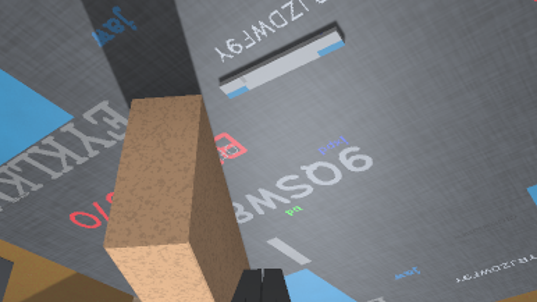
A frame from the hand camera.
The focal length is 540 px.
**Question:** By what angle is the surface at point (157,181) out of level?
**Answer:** 90°

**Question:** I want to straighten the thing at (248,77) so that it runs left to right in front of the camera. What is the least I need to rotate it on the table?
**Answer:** 32°

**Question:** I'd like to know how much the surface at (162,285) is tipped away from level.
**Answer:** 0°

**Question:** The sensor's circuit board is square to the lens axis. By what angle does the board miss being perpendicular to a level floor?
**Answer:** 40°

